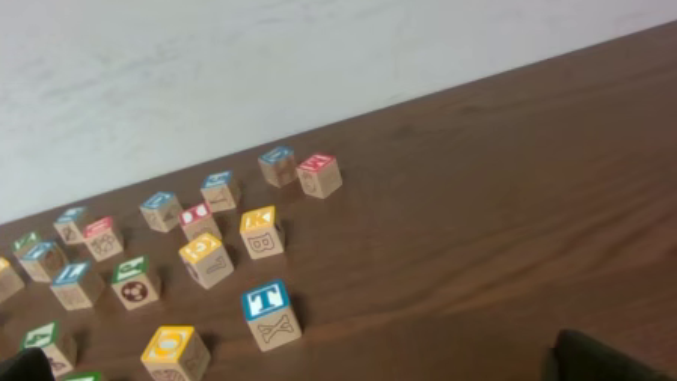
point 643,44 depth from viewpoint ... 22.8 inches
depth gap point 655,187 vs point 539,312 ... 2.8 inches
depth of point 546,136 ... 18.4 inches
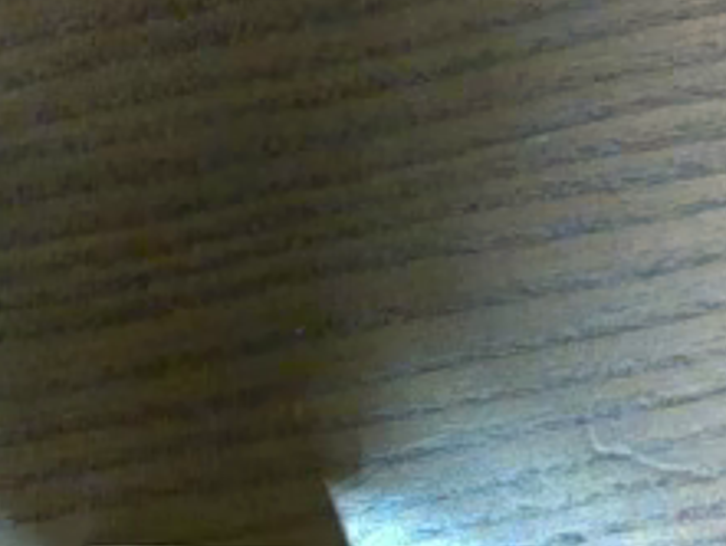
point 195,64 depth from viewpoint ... 4.0 inches
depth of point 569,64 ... 4.3 inches
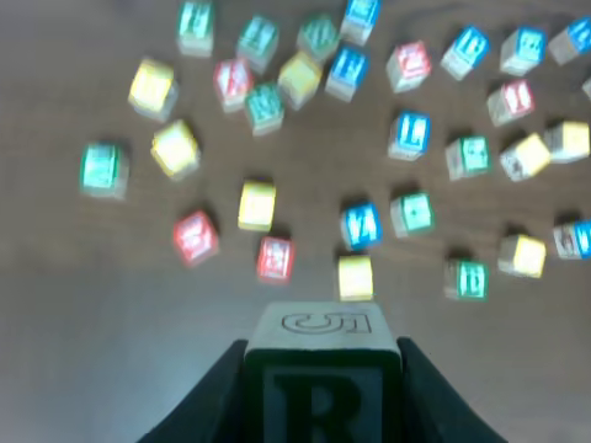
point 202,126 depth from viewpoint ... 15.5 inches
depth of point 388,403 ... 2.9 inches
